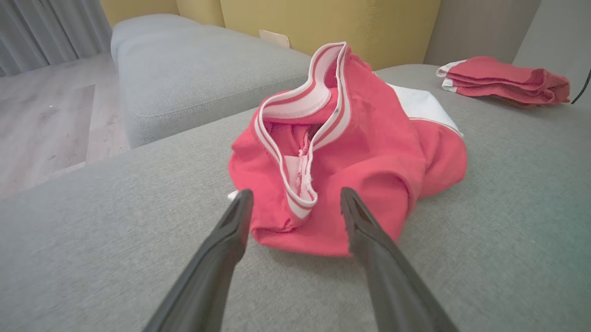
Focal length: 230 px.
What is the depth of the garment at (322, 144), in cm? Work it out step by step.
Actual span ≈ 12.1 cm
Edge pixels: (275, 94), (402, 229)
Span in pixels = sqrt((402 - 275)^2 + (229 - 94)^2) = 185 px
Distance = focal length * actual span / span in pixels = 230 * 12.1 / 185 = 15.0 cm
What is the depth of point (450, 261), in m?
0.156
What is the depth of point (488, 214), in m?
0.184
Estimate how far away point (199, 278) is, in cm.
6.2
